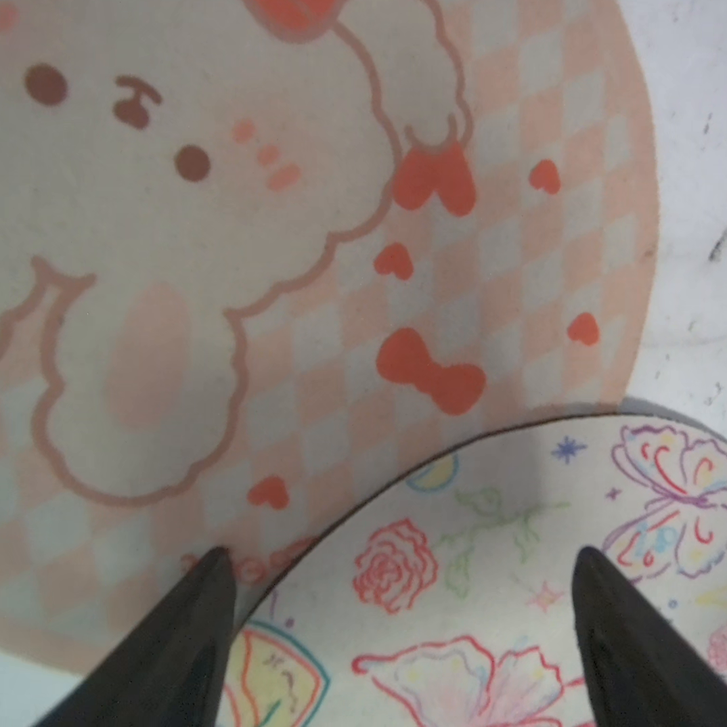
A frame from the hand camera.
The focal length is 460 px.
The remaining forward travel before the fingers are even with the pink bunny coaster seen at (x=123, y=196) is 0.018 m.
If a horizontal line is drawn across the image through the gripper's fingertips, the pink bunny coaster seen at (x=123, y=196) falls above it.
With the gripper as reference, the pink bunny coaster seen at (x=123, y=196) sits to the left.
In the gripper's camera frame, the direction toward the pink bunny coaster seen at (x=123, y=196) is up.
